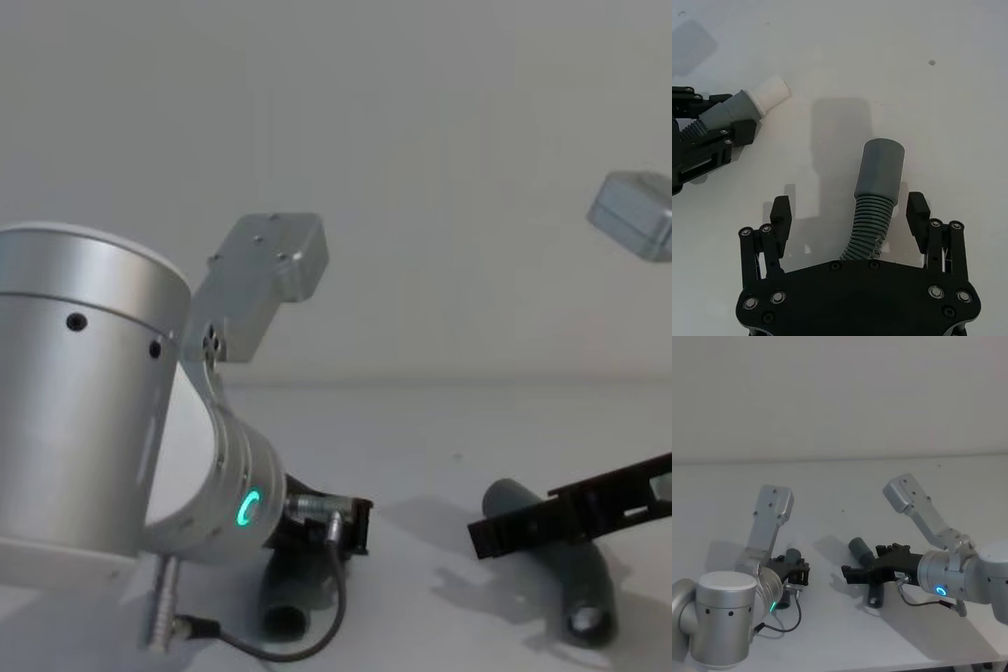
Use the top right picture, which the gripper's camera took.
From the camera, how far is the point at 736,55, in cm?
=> 21.6 centimetres from the camera.
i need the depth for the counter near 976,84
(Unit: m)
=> 0.191 metres from the camera.
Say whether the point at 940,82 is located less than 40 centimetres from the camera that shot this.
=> Yes.
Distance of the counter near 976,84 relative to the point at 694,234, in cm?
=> Close to 21.4 centimetres.
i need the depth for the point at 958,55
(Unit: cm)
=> 20.0 centimetres, roughly.
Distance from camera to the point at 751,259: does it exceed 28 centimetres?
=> No.
